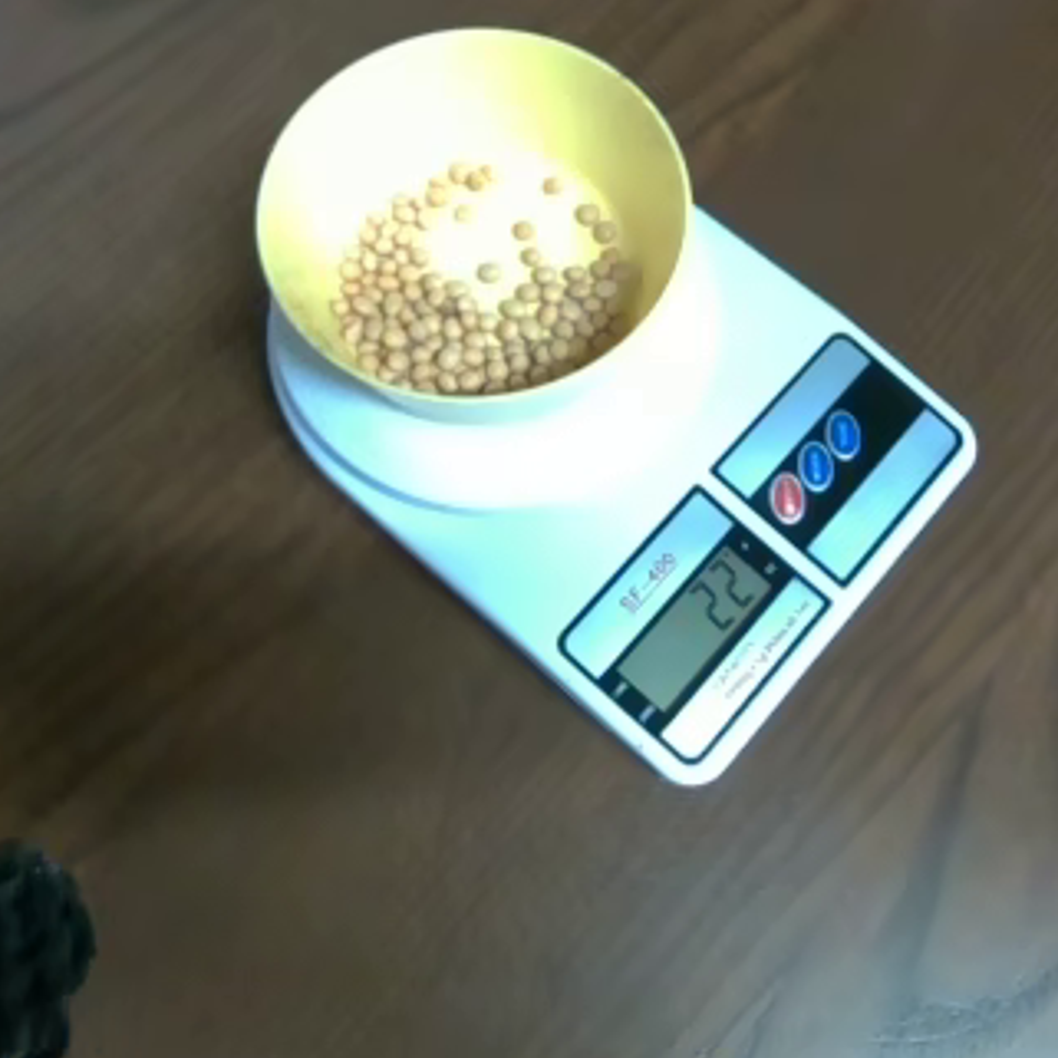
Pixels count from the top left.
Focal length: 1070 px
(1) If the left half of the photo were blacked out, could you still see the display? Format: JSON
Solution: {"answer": "yes"}
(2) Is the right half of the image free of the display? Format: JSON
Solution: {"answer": "no"}
